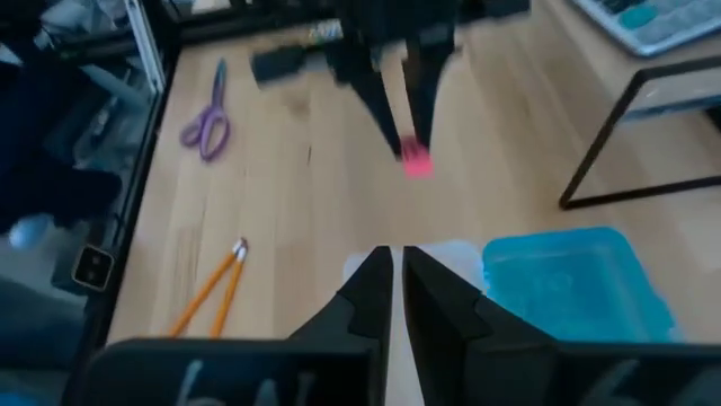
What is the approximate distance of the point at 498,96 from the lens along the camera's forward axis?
0.488m

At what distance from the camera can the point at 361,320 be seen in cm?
6.3

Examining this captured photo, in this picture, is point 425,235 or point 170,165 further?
point 170,165

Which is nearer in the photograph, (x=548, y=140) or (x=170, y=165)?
(x=548, y=140)

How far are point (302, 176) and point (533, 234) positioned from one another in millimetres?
274

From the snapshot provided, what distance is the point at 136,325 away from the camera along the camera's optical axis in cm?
39.3

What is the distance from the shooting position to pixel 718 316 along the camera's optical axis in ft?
1.069

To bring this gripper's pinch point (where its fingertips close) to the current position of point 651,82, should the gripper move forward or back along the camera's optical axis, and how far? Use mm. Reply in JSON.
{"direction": "forward", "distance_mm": 148}

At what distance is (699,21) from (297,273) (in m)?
0.414

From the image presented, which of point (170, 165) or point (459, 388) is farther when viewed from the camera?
point (170, 165)

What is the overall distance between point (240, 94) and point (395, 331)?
0.414m

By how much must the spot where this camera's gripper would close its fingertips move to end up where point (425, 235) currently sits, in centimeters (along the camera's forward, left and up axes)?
(29.3, -6.2, -1.8)

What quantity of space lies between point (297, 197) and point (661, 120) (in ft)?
1.476

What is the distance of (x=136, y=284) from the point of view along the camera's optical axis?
417mm

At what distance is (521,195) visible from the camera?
1.350 ft

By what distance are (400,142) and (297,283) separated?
0.202m

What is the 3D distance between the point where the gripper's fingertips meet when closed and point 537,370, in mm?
69

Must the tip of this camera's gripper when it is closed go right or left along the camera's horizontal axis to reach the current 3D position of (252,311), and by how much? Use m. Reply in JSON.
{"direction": "left", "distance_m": 0.123}

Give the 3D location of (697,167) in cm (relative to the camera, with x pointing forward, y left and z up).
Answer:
(39.9, -37.4, 3.8)

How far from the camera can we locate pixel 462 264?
0.380m

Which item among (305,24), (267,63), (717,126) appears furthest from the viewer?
(305,24)

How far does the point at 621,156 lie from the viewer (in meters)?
0.418

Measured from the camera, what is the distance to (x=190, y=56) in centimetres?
61.8

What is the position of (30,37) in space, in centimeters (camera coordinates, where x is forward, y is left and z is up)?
(60.8, 55.3, 27.6)

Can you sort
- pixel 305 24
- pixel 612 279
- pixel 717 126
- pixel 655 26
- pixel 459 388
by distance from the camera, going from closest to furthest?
pixel 459 388
pixel 655 26
pixel 612 279
pixel 717 126
pixel 305 24

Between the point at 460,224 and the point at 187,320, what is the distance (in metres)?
0.312

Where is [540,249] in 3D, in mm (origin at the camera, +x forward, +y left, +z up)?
(370, -184, -48)
